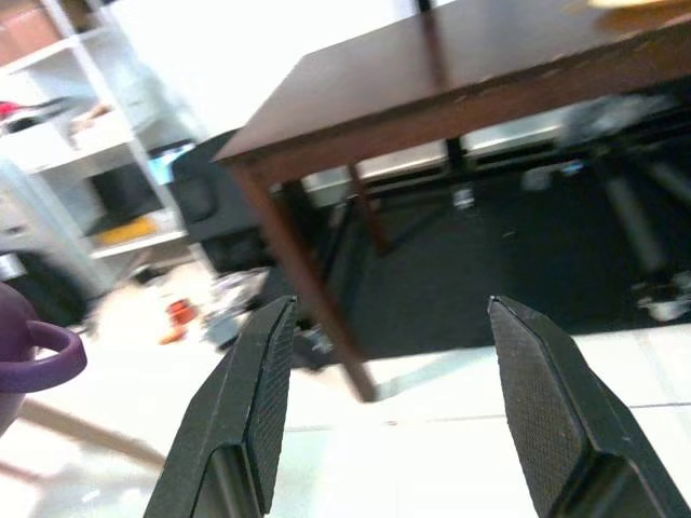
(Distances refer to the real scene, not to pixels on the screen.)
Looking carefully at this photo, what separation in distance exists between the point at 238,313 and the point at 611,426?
4.773 ft

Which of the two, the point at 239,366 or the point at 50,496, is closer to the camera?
the point at 239,366

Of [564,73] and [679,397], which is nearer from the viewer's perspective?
[564,73]

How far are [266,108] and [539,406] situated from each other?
32.30 inches

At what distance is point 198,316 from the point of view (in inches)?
60.83

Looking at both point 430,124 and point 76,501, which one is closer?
point 430,124

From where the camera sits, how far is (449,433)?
2.968ft

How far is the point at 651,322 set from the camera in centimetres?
95.2

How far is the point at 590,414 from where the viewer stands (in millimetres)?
69

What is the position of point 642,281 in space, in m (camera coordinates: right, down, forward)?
(0.687, 0.067, 1.002)

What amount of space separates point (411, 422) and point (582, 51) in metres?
0.76

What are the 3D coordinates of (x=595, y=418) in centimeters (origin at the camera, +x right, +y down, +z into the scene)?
(4.0, 2.6, 6.8)

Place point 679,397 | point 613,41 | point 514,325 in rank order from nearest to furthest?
point 514,325 → point 613,41 → point 679,397

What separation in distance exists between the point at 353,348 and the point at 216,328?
25.18 inches

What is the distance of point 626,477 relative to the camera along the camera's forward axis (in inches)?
2.54

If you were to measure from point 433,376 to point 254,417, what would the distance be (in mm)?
1021

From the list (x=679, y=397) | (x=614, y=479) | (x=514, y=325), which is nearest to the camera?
(x=614, y=479)

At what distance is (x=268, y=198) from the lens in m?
0.71

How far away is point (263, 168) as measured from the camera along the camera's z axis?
0.69 metres

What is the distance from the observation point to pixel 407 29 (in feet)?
3.12

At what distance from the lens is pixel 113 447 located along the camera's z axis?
84.6 centimetres

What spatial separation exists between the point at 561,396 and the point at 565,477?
0.01 meters

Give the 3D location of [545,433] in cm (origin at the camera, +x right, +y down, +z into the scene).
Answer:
(3.7, 3.3, 8.0)
